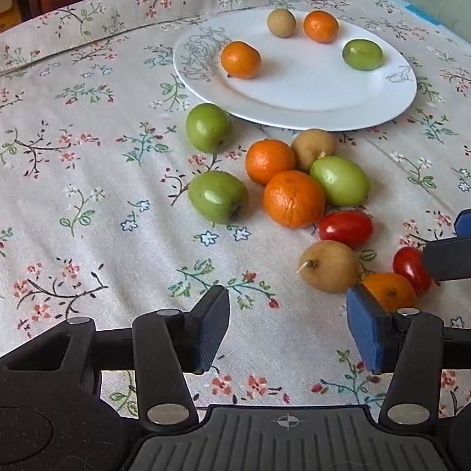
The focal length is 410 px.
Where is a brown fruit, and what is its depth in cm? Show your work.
Pixel: (327, 266)
Endpoints: (299, 266), (359, 266)
Apparent size = 359 - 299 = 60 px
Actual size ≈ 3.0 cm
Depth = focal length * actual size / apparent size = 410 * 3.0 / 60 = 20.5 cm
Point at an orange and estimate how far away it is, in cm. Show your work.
Pixel: (293, 199)
Endpoints: (272, 178), (315, 221)
Apparent size = sqrt((315 - 272)^2 + (221 - 178)^2) = 61 px
Actual size ≈ 3.3 cm
Depth = focal length * actual size / apparent size = 410 * 3.3 / 61 = 22.2 cm
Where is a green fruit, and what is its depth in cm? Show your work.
Pixel: (345, 184)
Endpoints: (325, 156), (358, 204)
Apparent size = sqrt((358 - 325)^2 + (204 - 156)^2) = 58 px
Actual size ≈ 3.3 cm
Depth = focal length * actual size / apparent size = 410 * 3.3 / 58 = 23.3 cm
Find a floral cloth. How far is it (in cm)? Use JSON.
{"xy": [55, 159], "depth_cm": 24.6}
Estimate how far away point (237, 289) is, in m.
0.202
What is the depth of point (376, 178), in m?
0.261
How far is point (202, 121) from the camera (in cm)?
24.8
